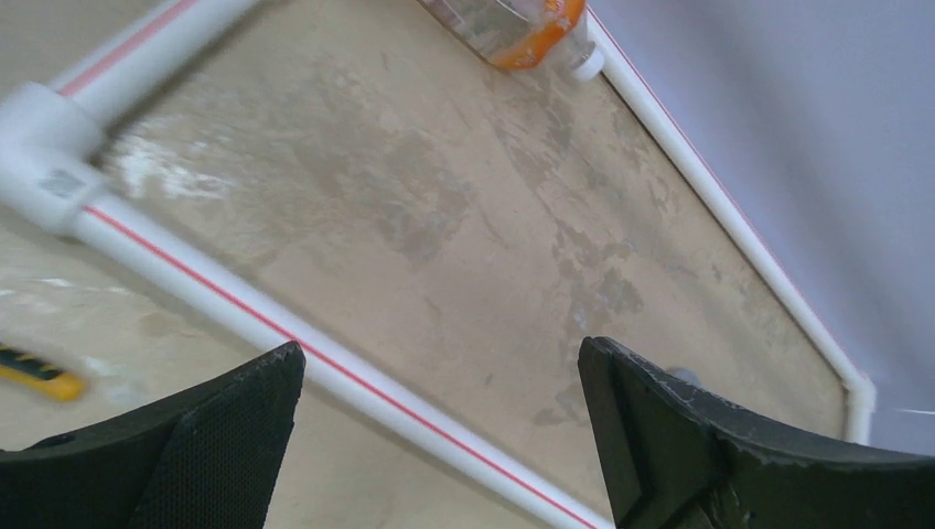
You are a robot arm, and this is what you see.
The photo shows the yellow-black handle at (x=28, y=369), relative to the bottle at (x=524, y=33), on the left.
toward the bottle at (x=524, y=33), the camera-relative depth direction for the yellow-black handle at (x=28, y=369): farther
Looking at the image, the bottle at (x=524, y=33) is positioned relative to the yellow-black handle at (x=28, y=369) in this vertical direction: up.
